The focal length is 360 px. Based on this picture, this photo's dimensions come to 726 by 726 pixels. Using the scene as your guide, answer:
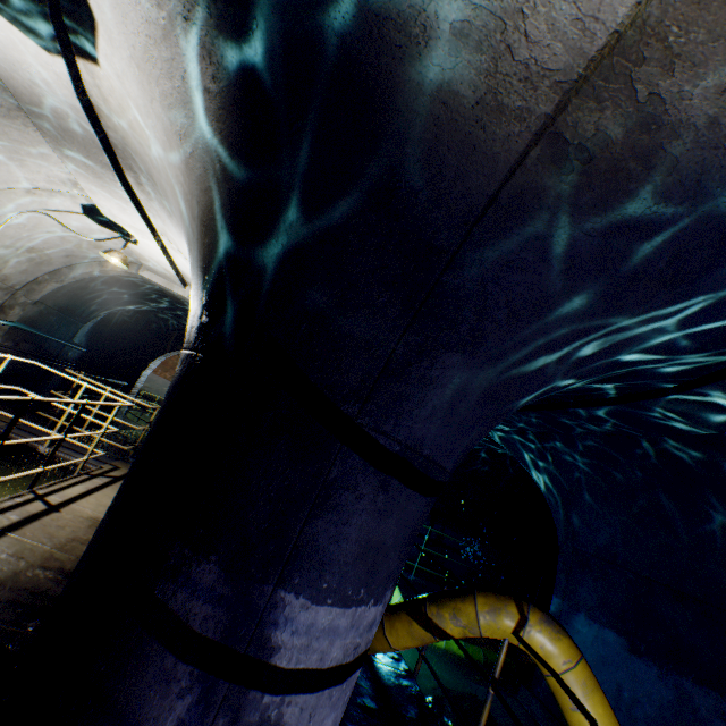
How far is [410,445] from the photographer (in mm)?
2154

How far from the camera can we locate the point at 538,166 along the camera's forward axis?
1538 millimetres

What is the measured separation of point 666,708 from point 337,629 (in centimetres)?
557

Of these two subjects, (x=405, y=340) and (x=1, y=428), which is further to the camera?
(x=1, y=428)

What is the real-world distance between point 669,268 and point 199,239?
110 inches

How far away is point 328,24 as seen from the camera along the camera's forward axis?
146 cm

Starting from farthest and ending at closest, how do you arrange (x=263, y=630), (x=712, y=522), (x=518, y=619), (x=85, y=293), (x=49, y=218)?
(x=85, y=293) → (x=49, y=218) → (x=712, y=522) → (x=518, y=619) → (x=263, y=630)

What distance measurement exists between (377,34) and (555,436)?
21.1ft

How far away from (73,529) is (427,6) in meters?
5.59

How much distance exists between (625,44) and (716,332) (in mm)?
2012

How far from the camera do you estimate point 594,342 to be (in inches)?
90.7

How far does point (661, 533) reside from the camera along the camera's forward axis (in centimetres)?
523

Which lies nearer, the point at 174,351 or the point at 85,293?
the point at 85,293

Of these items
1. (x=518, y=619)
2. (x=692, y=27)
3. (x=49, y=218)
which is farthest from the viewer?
(x=49, y=218)

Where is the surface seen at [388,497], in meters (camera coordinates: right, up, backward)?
(0.15, -0.80, -2.16)

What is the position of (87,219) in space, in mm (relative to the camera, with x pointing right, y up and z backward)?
(-4526, 2361, -5973)

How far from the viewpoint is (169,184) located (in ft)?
9.57

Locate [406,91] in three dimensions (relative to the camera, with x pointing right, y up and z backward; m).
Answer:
(0.18, 1.10, -1.47)

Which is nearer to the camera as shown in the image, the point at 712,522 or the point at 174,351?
the point at 712,522

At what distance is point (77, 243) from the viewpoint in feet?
22.0

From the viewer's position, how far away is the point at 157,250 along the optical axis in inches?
237

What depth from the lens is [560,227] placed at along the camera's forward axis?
168 cm

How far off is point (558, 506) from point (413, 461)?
6.38 meters
